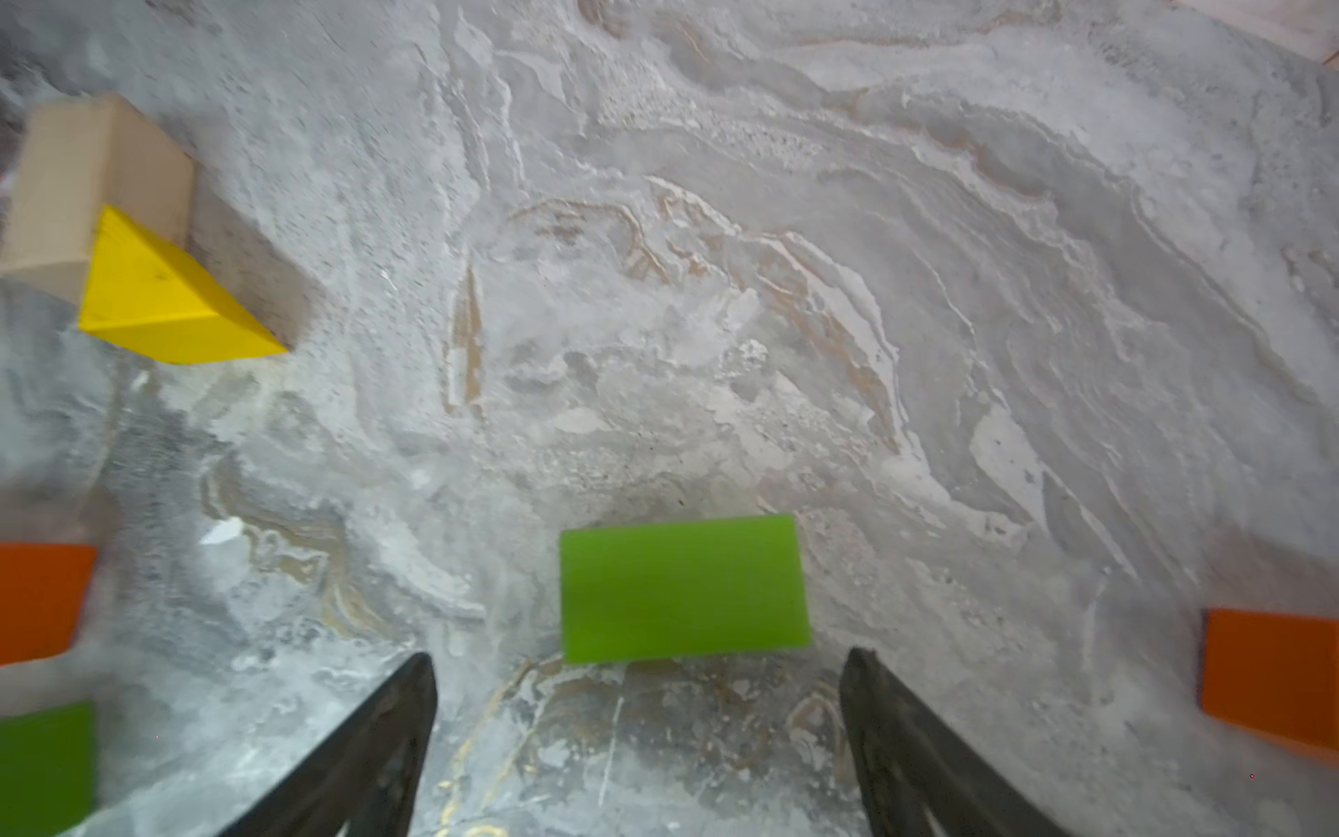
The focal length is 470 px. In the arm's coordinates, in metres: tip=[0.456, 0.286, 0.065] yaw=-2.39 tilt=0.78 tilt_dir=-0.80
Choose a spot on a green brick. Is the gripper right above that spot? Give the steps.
Green brick: at (684, 586)
Spot straight below the gripper: (646, 664)
Gap right in the picture ≈ 0.009 m
Gap up in the picture ≈ 0.017 m
Picture right, in the arm's axes = (cos(yaw), sin(yaw)) = (cos(-2.39), sin(-2.39)) = (-0.731, -0.683)
Picture up, in the arm's axes = (-sin(yaw), cos(yaw)) = (0.683, -0.731)
Move = gap right × picture right + gap up × picture up = 0.009 × (-0.731, -0.683) + 0.017 × (0.683, -0.731) = (0.005, -0.019) m
Target = tip + move = (0.456, 0.286) + (0.005, -0.019) = (0.461, 0.267) m
Distance to move = √(0.005² + (-0.019)²) = 0.01965 m
Lined up (within 0.02 m)? 0.01965 < 0.02, so yes
